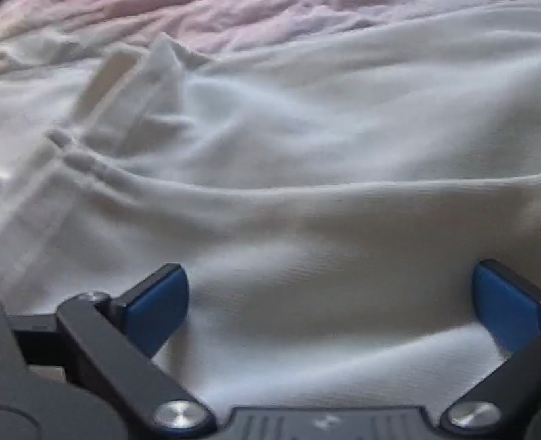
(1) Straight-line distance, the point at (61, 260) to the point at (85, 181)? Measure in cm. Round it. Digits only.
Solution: 4
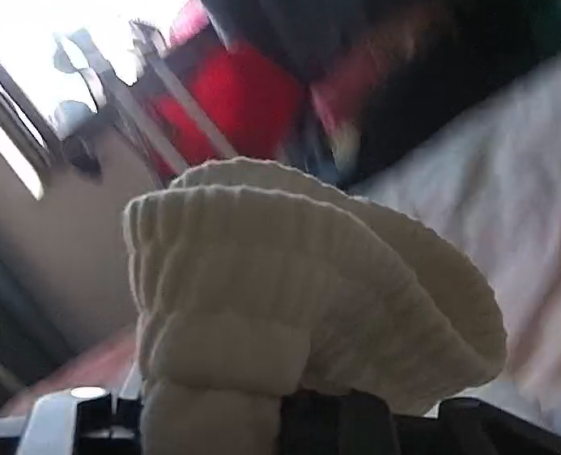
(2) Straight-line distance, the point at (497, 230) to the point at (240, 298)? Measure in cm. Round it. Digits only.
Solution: 38
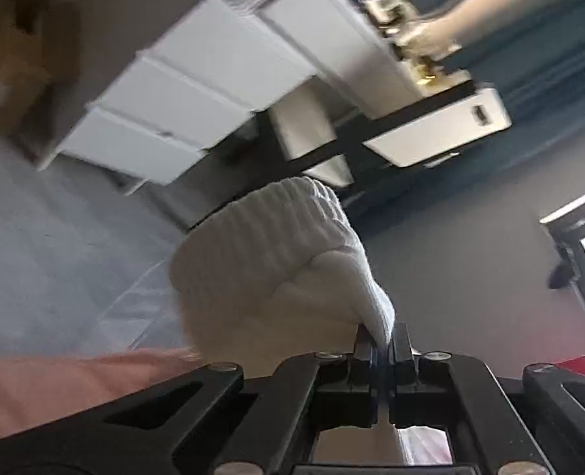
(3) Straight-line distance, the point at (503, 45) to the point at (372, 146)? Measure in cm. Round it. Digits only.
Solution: 91
